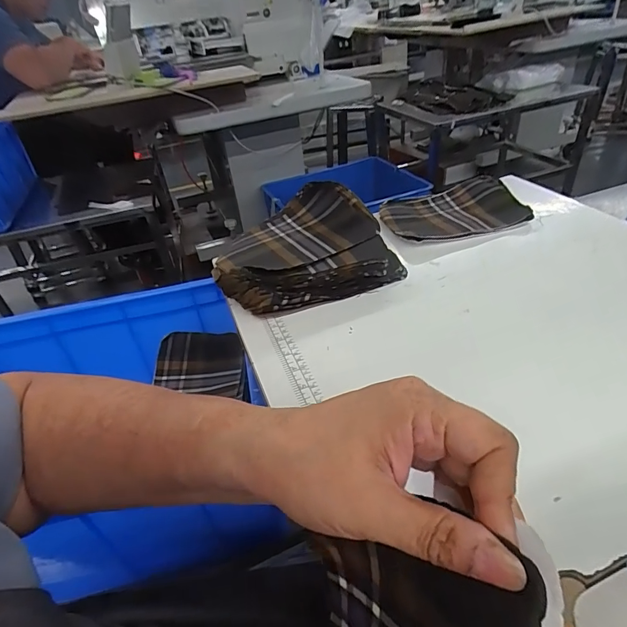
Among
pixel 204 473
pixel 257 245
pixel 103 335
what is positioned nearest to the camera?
pixel 204 473

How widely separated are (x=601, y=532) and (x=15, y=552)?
0.340 m

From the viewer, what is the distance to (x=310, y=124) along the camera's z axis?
2.470 meters

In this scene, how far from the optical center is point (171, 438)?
0.217 meters

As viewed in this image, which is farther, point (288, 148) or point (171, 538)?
point (288, 148)

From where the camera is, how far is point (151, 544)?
48.1 cm

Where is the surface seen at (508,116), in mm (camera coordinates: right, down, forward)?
(921, -928, 1973)

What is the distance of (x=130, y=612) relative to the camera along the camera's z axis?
36.5cm

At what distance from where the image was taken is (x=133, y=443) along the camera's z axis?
235 mm

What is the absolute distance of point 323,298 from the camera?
0.481 metres

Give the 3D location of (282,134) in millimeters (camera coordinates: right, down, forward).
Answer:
(-119, -694, 1615)

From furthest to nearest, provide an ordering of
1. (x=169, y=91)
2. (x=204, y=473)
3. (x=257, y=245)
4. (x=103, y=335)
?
1. (x=169, y=91)
2. (x=103, y=335)
3. (x=257, y=245)
4. (x=204, y=473)

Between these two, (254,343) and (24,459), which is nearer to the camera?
(24,459)

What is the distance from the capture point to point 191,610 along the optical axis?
1.219 feet

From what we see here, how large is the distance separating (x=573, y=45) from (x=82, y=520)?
8.896 feet

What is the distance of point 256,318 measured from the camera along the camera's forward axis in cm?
47.6

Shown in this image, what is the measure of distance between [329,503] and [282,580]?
31.3 cm

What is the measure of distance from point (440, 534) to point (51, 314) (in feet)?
2.173

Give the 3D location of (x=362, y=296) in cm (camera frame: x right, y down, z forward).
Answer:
(5.8, -2.1, 49.7)

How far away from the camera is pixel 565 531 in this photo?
0.266m

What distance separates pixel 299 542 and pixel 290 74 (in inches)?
71.29

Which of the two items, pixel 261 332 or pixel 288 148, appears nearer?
pixel 261 332

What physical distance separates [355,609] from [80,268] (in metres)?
2.008
